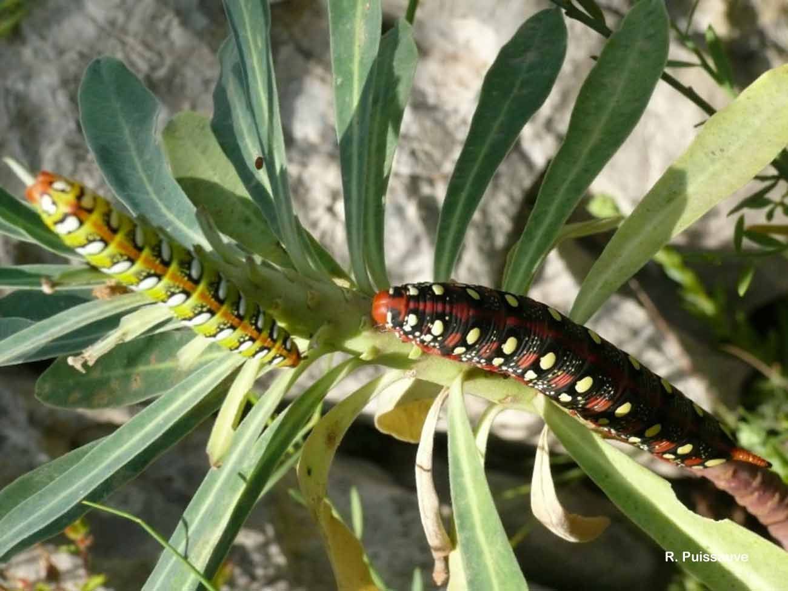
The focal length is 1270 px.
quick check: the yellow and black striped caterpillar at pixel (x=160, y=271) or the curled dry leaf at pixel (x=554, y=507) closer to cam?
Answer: yellow and black striped caterpillar
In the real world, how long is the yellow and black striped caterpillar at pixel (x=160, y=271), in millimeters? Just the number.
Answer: 49
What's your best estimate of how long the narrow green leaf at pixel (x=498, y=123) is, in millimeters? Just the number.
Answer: 59
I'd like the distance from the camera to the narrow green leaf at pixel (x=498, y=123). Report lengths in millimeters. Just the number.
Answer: 253
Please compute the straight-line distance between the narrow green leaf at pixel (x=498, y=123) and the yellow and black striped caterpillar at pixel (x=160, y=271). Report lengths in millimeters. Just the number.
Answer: 86
